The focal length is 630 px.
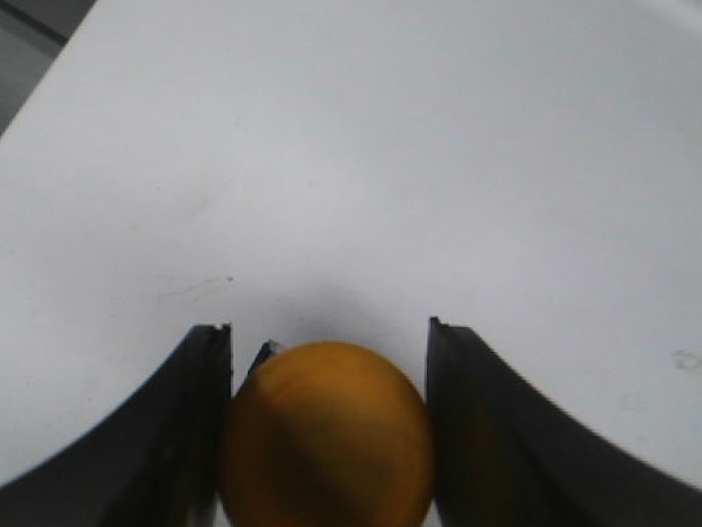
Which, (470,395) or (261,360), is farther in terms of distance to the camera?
(261,360)

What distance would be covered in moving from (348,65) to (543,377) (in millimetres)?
121

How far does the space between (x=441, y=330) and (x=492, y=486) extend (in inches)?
1.43

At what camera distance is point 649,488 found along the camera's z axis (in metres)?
0.07

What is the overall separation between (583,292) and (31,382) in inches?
6.96

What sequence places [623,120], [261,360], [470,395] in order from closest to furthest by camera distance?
1. [470,395]
2. [261,360]
3. [623,120]

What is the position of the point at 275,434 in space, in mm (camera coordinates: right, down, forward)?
(-13, 28, 108)

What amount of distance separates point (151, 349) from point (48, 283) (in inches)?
1.53

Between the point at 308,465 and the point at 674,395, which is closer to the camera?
the point at 308,465

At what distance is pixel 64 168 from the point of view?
20.5cm

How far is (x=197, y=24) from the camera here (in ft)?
0.70

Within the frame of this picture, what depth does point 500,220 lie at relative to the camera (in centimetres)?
21.4

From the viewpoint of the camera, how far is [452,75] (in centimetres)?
21.8

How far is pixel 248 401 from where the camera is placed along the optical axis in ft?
0.36

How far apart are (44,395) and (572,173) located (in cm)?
18.4

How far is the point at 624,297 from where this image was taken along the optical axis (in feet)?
0.70

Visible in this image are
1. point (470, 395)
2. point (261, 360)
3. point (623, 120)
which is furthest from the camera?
point (623, 120)

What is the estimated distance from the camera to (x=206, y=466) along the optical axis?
0.10m

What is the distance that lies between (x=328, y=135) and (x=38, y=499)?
16.2cm

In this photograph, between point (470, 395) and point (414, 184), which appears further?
point (414, 184)

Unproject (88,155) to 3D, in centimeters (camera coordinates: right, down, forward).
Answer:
(-8.7, -3.6, 20.6)

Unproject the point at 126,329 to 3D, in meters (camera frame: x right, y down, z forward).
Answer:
(-0.071, 0.021, 0.201)

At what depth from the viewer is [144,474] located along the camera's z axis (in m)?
0.07
